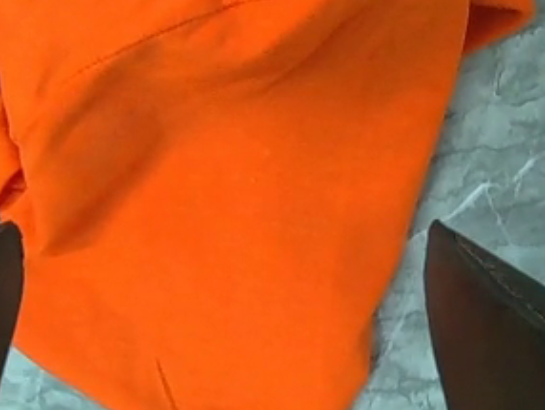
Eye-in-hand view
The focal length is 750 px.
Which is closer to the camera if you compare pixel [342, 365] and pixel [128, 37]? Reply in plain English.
Weighing pixel [342, 365] against pixel [128, 37] for camera distance, the nearer is pixel [128, 37].
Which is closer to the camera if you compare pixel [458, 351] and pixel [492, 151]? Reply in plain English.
Weighing pixel [458, 351] against pixel [492, 151] for camera distance, the nearer is pixel [458, 351].
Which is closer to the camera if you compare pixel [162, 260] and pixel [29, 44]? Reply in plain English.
Weighing pixel [162, 260] against pixel [29, 44] for camera distance, the nearer is pixel [29, 44].
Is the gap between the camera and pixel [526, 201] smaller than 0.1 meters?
no
